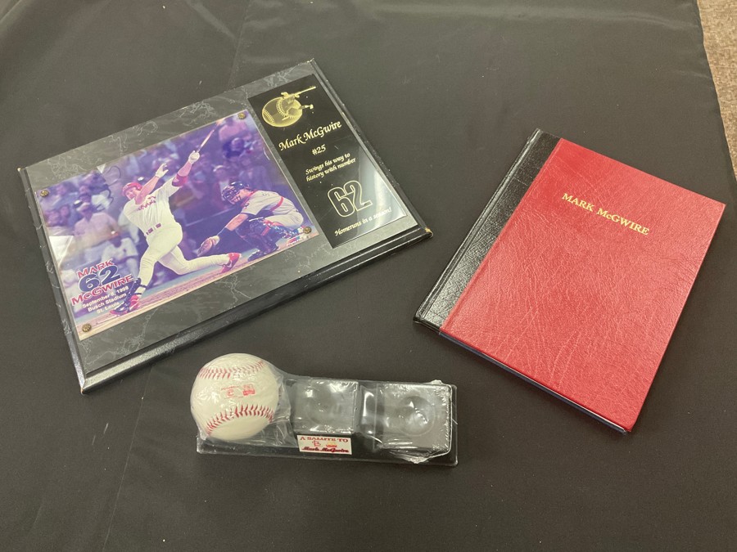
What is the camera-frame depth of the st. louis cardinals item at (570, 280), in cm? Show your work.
Edges: (627, 165), (521, 378)
Actual size across the view: about 24.3 cm
Apparent size = sqrt((627 - 521)^2 + (378 - 165)^2) = 238 px
Focal length: about 620 px
Distance from the camera = focal length * actual size / apparent size = 620 * 24.3 / 238 = 63.3 cm
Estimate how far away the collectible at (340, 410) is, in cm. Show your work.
Edges: (191, 403), (457, 416)
Actual size across the view: about 22.8 cm
Apparent size = sqrt((457 - 191)^2 + (416 - 403)^2) = 266 px
Distance from the camera = focal length * actual size / apparent size = 620 * 22.8 / 266 = 53.1 cm
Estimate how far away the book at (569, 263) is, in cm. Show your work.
Edges: (628, 165), (521, 378)
Actual size across the view: about 24.3 cm
Apparent size = sqrt((628 - 521)^2 + (378 - 165)^2) = 238 px
Distance from the camera = focal length * actual size / apparent size = 620 * 24.3 / 238 = 63.3 cm
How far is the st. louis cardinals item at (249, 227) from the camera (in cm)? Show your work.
Edges: (50, 286), (370, 144)
Actual size across the view: about 38.8 cm
Apparent size = sqrt((370 - 50)^2 + (286 - 144)^2) = 350 px
Distance from the camera = focal length * actual size / apparent size = 620 * 38.8 / 350 = 68.7 cm
